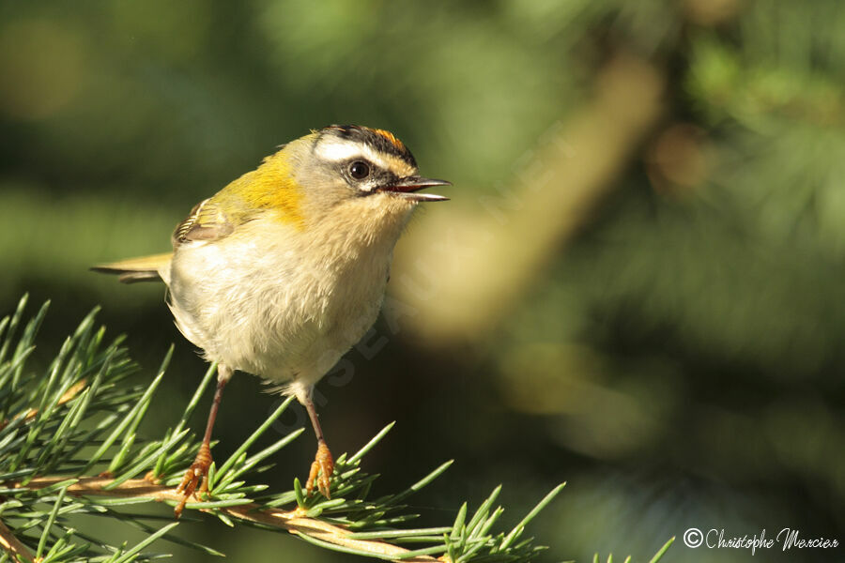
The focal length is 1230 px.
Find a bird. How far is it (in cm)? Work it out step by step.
Location: (289, 268)
Edge pixels: (176, 516), (374, 130)
Apparent span = √((374 - 176)² + (516 - 130)²) = 434 px
Actual span ≈ 7.8 cm
Depth = focal length × actual span / apparent span = 1230 × 7.8 / 434 = 22.1 cm
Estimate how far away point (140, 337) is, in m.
0.259
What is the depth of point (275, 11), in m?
0.240
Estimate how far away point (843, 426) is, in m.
0.253
